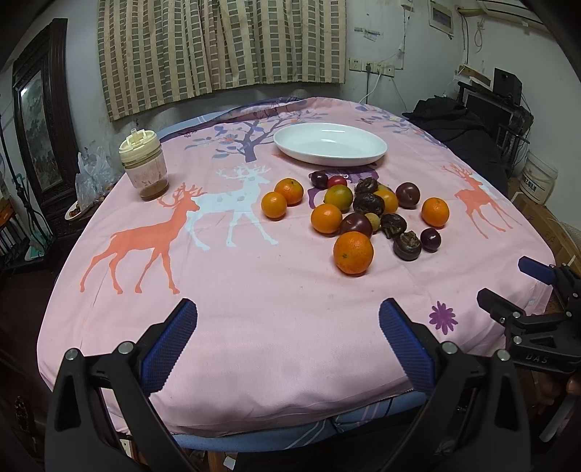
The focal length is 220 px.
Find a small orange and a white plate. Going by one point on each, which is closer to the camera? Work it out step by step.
Small orange: pixel (352, 249), depth ≈ 20.9 cm
White plate: pixel (313, 143), depth ≈ 49.2 cm
Comparison: 20.9 < 49.2
Closer: small orange
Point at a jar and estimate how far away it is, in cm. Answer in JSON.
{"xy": [140, 151], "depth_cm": 29.2}
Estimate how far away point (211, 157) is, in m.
0.46
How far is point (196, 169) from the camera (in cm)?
42.5
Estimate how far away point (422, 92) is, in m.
1.12
